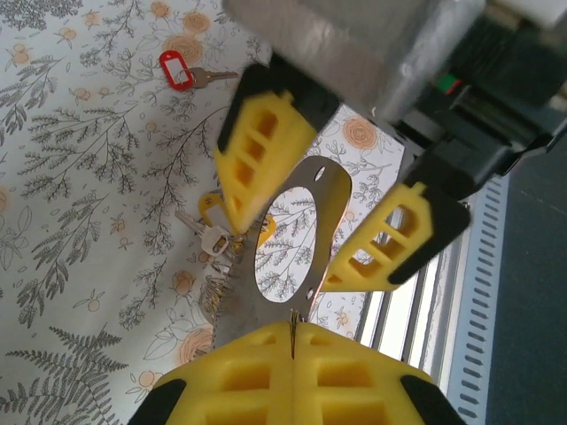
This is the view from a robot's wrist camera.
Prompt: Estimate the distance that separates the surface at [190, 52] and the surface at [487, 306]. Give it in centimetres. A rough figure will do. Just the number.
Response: 39

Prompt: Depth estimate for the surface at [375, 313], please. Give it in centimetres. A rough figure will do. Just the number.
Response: 31

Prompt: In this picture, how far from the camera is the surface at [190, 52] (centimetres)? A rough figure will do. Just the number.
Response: 35

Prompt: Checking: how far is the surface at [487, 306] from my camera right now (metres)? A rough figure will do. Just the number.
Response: 0.33

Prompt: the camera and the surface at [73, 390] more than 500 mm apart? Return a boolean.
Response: False

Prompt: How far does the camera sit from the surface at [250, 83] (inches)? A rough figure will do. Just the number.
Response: 5

